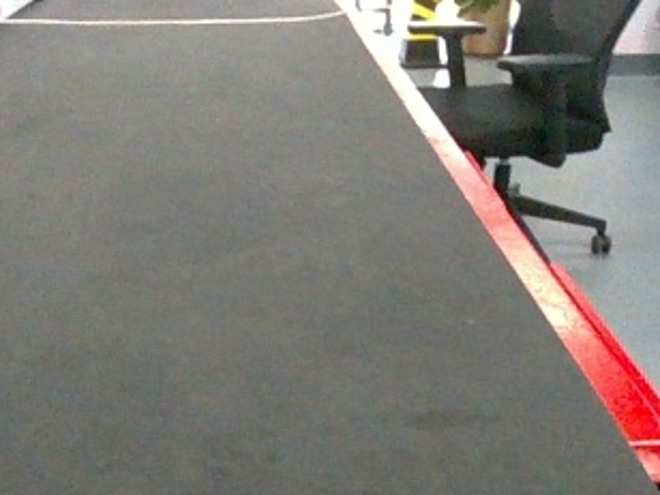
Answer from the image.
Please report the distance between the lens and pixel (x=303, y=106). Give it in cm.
105.3 cm
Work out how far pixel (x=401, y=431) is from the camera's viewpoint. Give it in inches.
18.5 in
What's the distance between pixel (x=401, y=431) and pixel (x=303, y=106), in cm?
64.5 cm
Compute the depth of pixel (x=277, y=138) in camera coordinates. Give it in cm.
94.7 cm
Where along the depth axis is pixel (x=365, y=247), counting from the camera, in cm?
69.9 cm
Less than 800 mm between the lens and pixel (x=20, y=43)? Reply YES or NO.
NO
